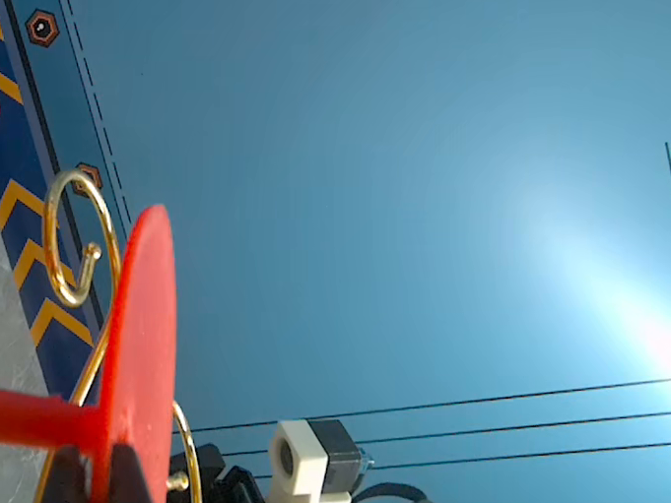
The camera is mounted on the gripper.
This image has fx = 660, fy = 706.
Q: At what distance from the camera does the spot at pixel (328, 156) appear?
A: about 83 cm
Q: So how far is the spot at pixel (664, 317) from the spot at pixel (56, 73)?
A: about 73 cm
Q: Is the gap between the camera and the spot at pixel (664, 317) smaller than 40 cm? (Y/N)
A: N
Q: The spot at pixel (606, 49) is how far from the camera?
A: about 81 cm
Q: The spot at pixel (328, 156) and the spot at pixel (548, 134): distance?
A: about 23 cm
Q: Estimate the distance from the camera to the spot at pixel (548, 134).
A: about 83 cm
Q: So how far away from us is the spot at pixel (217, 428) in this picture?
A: about 95 cm
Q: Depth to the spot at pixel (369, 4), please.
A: about 77 cm
